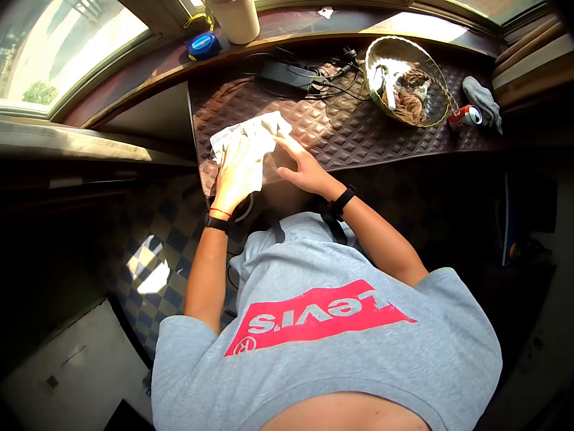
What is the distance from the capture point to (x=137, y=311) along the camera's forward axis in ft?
5.60

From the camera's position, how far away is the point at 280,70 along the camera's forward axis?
458mm

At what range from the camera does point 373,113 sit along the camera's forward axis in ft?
1.66

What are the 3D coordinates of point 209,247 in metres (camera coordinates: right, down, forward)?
(-0.159, 0.066, 0.432)

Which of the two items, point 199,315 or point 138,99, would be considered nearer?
point 199,315

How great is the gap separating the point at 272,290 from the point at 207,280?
0.15 m

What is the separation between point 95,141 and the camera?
0.41m

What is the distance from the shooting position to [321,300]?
290 millimetres

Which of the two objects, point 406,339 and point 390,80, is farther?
point 390,80

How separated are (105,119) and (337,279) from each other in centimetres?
78.6

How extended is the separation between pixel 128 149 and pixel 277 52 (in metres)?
0.55

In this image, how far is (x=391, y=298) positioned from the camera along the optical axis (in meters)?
0.28

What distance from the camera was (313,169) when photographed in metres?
0.45

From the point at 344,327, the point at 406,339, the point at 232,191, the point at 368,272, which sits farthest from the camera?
the point at 232,191

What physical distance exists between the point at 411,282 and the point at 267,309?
0.901 ft

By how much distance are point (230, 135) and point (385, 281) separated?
0.47m

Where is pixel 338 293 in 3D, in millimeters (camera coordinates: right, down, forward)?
(74, 110, 293)

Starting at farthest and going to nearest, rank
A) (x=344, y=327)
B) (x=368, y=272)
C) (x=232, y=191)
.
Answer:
(x=232, y=191)
(x=368, y=272)
(x=344, y=327)

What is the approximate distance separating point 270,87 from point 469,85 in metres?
0.63

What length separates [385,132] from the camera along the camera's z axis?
1.693ft

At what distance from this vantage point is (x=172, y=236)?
151.0cm

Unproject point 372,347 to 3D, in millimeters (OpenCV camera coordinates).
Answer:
(90, 138, 189)

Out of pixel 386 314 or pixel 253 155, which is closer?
pixel 386 314
